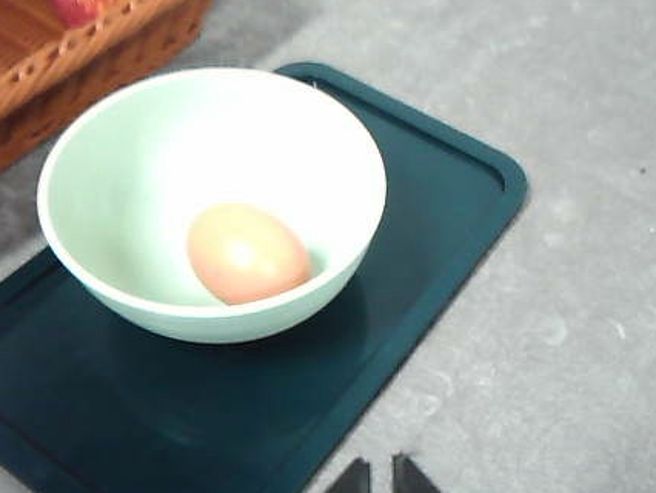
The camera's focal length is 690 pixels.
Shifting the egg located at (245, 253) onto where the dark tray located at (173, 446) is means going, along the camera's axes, 27 millimeters left, 76 millimeters down and 8 millimeters back.
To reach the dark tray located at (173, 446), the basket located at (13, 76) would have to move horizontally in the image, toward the right.
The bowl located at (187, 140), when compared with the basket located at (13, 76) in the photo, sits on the right.
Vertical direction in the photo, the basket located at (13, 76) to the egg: down.
